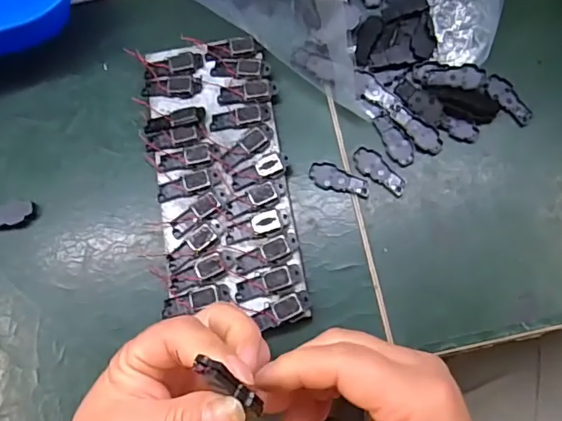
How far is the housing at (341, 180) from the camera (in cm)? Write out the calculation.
Edge pixels: (308, 172), (368, 185)
Real span ≈ 3.8 cm
Span in the image = √((368 - 308)² + (185 - 172)²) = 61 px
Focal length ≈ 500 px
Depth = focal length × real span / span in the image = 500 × 3.8 / 61 = 31.1 cm
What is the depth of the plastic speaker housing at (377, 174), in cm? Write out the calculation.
Edge pixels: (353, 153), (405, 186)
Real span ≈ 3.9 cm
Span in the image = √((405 - 353)² + (186 - 153)²) = 62 px
Depth = focal length × real span / span in the image = 500 × 3.9 / 62 = 31.5 cm
